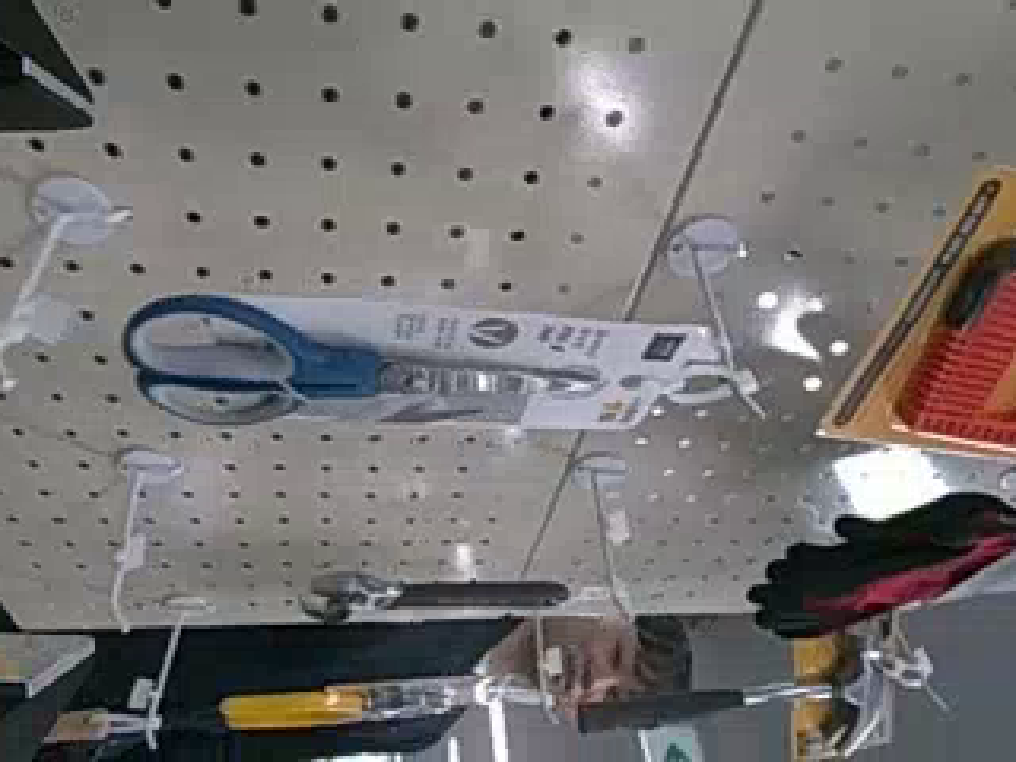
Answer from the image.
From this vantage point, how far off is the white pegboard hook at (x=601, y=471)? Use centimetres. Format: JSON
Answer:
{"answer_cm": 44.9}
